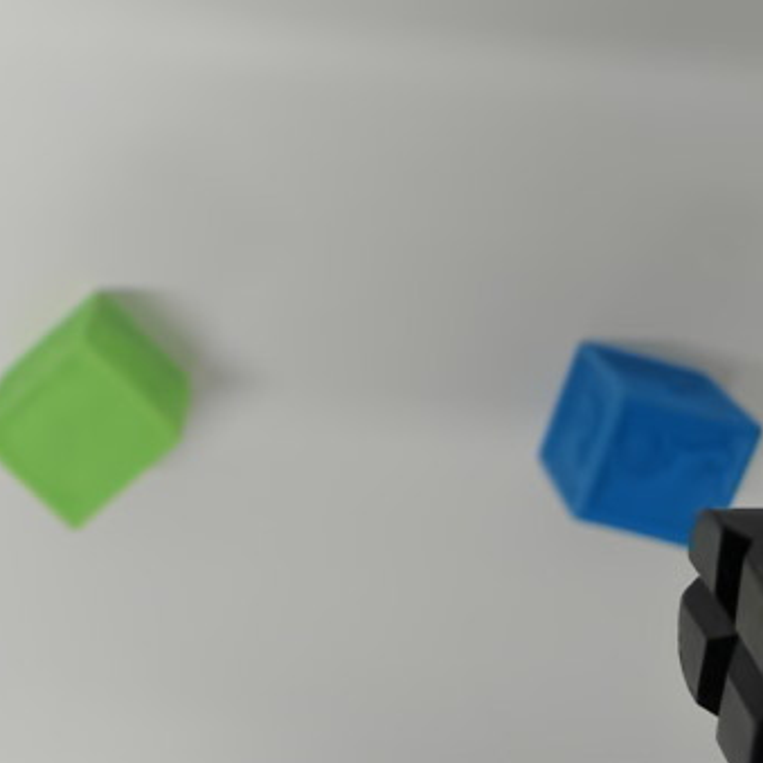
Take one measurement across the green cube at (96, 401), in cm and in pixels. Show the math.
Physical size ~ 7.6 cm
Edge pixels: (16, 476), (160, 344)
Size in the image = sqrt((160 - 16)**2 + (476 - 344)**2) = 195 px
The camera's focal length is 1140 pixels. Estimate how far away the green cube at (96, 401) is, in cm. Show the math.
Depth = focal length * physical size / size in the image = 1140 * 7.6 / 195 = 44.4 cm
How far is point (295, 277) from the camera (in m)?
0.453
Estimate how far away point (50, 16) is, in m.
0.427
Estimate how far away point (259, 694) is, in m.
0.497
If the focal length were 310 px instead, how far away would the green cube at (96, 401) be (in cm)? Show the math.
Depth = focal length * physical size / size in the image = 310 * 7.6 / 195 = 12.1 cm
